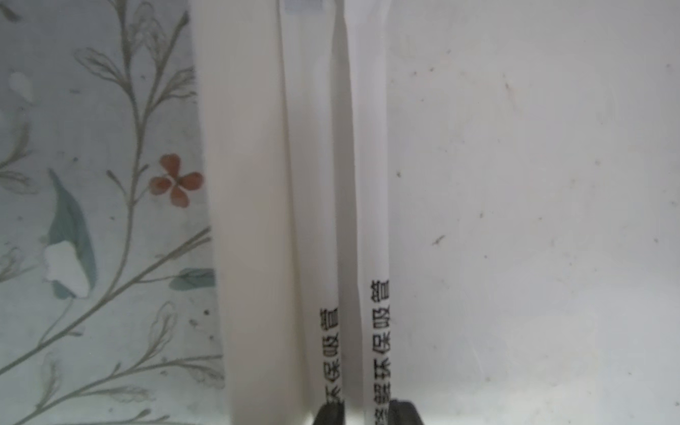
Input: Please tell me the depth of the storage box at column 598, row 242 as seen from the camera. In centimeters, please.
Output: 9.3 centimeters
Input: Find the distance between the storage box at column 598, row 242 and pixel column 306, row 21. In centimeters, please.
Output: 10.1 centimeters
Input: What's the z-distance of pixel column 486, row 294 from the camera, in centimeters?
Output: 9.7 centimeters
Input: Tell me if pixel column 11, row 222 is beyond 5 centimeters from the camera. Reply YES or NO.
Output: YES
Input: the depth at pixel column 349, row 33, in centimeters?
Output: 9.0 centimeters
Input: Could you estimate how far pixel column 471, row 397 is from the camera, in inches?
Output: 4.0 inches
